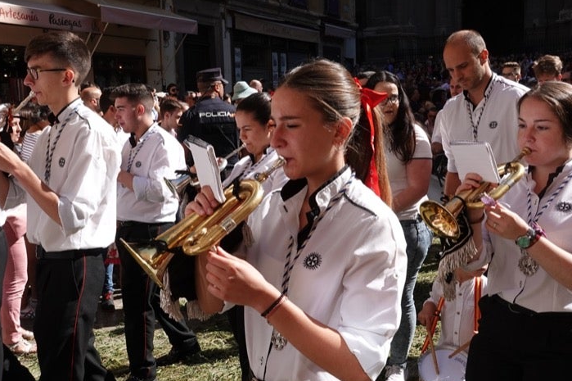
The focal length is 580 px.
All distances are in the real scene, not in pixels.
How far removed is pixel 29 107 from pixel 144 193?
64.2 inches

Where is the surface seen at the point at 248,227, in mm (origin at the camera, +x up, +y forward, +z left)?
(-123, 1925, 127)

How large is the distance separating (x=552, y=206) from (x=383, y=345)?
1165 mm

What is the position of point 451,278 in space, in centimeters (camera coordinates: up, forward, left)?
(-37, 250, -70)

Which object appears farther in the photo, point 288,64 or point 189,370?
point 288,64

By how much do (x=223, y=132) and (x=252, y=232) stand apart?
4.72 metres

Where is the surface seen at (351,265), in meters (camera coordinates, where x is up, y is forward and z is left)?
(-0.22, 1.69, -0.19)

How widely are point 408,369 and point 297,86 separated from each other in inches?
132

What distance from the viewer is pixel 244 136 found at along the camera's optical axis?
3500 millimetres

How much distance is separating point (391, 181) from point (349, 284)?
2471mm

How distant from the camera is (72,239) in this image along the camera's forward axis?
2.94 m

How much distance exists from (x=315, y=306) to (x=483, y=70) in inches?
112

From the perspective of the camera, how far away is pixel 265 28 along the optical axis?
1998cm

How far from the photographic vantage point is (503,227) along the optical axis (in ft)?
6.94

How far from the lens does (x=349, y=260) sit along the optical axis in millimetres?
1687

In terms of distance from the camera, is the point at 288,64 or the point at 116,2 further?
the point at 288,64

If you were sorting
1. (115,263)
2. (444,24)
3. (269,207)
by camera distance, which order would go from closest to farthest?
(269,207) < (115,263) < (444,24)

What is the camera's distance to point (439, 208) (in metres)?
2.19

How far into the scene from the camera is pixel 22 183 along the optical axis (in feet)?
8.96

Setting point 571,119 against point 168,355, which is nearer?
point 571,119

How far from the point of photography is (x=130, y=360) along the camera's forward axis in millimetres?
4347

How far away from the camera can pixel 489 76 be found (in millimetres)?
4061

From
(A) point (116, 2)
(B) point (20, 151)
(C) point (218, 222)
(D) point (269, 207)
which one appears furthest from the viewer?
(A) point (116, 2)
